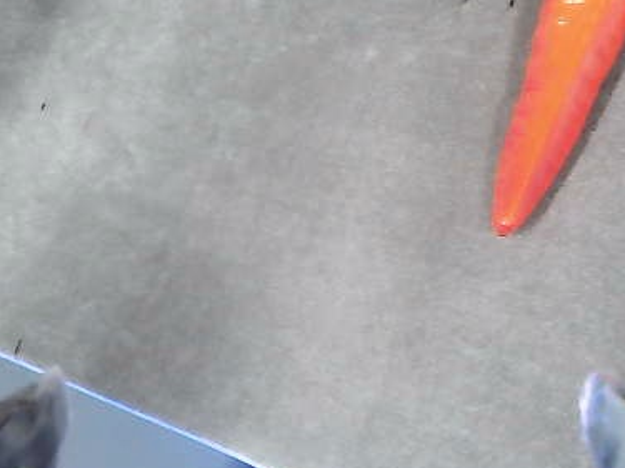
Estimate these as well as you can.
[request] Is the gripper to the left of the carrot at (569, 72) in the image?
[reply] yes
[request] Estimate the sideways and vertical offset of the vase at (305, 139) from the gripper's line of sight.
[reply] I can't answer that: there isn't a vase in the photo.
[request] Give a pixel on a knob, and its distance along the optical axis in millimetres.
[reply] I can't tell, because I don't see any knob.
